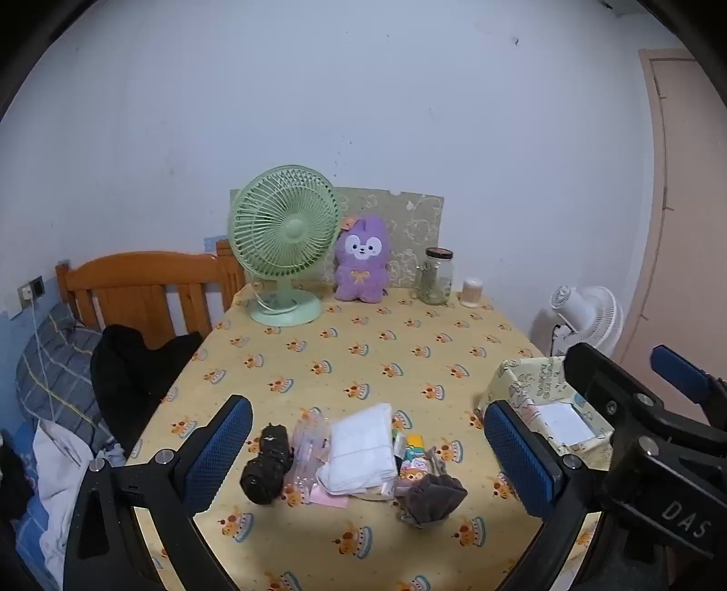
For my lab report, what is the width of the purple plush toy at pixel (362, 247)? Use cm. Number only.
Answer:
12.7
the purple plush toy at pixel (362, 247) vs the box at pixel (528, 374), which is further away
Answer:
purple plush toy
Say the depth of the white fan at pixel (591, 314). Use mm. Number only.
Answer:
681
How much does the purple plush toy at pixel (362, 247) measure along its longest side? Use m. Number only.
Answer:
0.220
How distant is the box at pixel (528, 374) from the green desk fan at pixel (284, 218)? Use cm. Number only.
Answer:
44.7
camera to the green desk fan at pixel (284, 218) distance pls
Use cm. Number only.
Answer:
43.9
